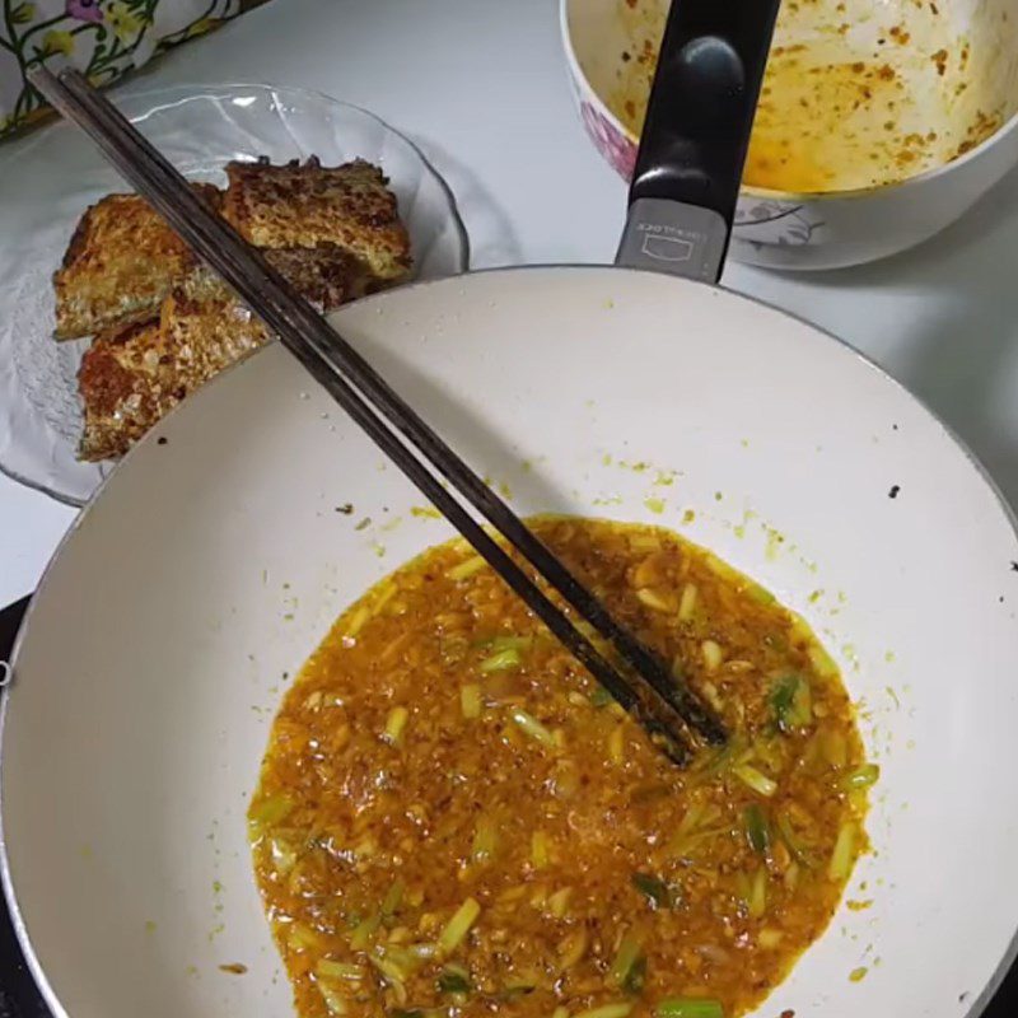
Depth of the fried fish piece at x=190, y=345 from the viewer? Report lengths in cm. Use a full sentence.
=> The fried fish piece at x=190, y=345 has a depth from the camera of 66.9 cm.
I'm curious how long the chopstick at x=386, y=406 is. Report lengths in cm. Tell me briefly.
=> At its longest, the chopstick at x=386, y=406 measures roughly 24.4 cm.
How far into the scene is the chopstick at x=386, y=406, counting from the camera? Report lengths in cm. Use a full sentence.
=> The camera is separated from the chopstick at x=386, y=406 by 59.0 cm.
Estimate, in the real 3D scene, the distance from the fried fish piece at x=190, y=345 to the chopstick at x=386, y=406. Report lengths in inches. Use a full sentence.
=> The 3D distance between the fried fish piece at x=190, y=345 and the chopstick at x=386, y=406 comes to 4.0 in.
